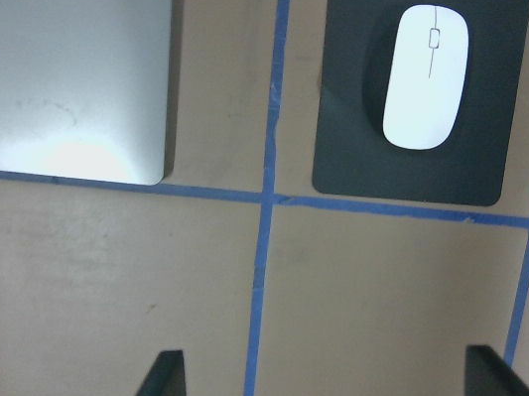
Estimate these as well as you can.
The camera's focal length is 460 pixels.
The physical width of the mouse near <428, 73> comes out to 6 centimeters.
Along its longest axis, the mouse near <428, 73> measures 11 centimeters.
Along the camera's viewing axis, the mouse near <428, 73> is 36 centimeters out.
